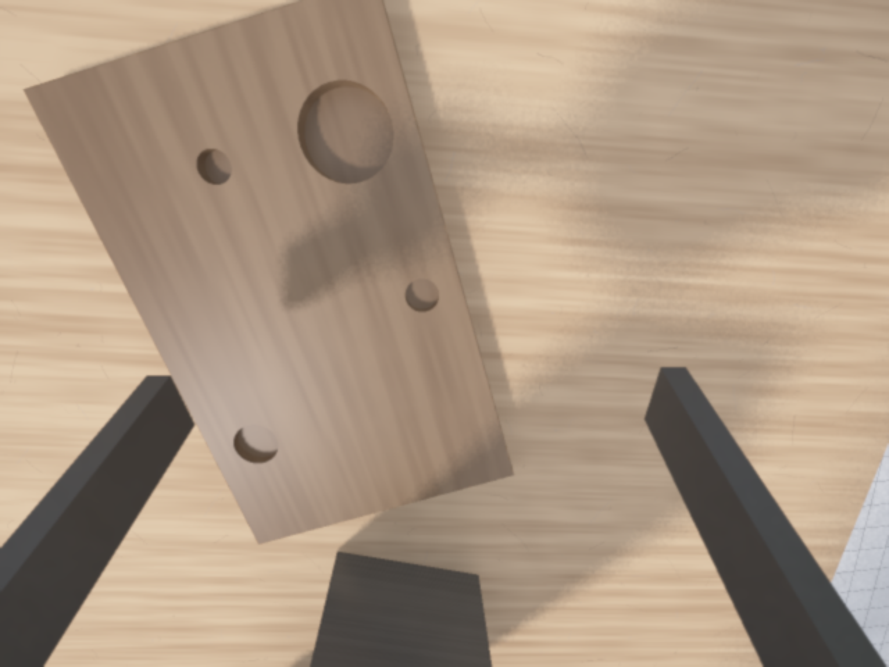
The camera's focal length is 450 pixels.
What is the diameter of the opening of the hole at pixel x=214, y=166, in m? 0.010
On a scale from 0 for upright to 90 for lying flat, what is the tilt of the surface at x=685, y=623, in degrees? 90
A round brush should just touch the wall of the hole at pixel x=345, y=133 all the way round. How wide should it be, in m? 0.027
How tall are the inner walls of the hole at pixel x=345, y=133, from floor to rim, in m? 0.008
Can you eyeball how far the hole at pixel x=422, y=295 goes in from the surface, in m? 0.004
